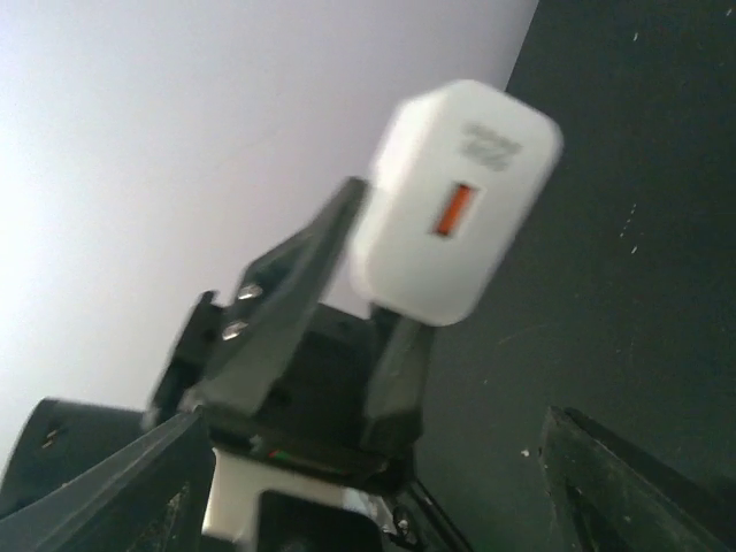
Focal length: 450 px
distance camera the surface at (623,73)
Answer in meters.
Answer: I'd estimate 0.439 meters.
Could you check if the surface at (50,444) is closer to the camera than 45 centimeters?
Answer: Yes
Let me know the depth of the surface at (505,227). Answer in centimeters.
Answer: Roughly 10.0 centimeters from the viewpoint.
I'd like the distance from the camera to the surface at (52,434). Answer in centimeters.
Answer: 18.5 centimeters.
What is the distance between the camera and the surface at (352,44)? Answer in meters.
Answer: The depth is 0.612 meters.
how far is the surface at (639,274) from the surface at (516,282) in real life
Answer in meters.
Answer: Roughly 0.138 meters in a straight line.
